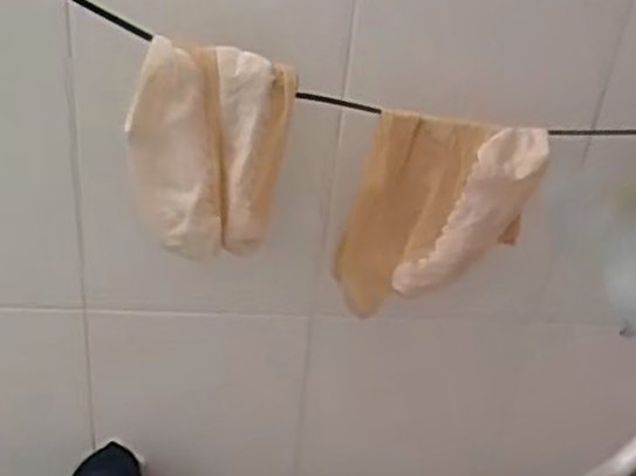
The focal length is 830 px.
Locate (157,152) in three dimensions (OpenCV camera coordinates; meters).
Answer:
(-0.107, -0.057, 0.548)

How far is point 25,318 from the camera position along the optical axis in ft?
2.738

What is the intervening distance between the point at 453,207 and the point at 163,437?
0.402m

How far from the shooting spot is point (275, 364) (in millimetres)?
793

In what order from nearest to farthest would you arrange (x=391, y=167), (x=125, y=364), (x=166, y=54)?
(x=166, y=54), (x=391, y=167), (x=125, y=364)

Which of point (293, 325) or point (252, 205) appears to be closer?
point (252, 205)

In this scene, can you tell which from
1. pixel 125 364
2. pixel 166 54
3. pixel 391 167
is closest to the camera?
pixel 166 54

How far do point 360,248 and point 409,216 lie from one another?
0.042m

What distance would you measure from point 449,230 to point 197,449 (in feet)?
1.267

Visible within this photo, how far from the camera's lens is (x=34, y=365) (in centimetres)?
85.9

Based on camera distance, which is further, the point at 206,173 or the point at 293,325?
the point at 293,325

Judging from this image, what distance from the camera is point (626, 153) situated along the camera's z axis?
650 mm

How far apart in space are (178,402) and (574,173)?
42.4cm

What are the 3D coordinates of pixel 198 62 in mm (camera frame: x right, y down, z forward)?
(-76, -112, 526)

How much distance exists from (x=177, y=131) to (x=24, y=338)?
1.362ft

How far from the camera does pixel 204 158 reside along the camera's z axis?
54.4cm

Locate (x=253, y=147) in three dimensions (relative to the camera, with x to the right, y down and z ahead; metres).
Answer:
(-0.043, -0.059, 0.546)

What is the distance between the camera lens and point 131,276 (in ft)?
2.369

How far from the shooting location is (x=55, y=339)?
0.864m

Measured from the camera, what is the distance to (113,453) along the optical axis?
78.5 centimetres

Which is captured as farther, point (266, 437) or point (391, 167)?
point (266, 437)

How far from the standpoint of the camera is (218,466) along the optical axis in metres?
0.851

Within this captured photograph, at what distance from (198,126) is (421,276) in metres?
0.198
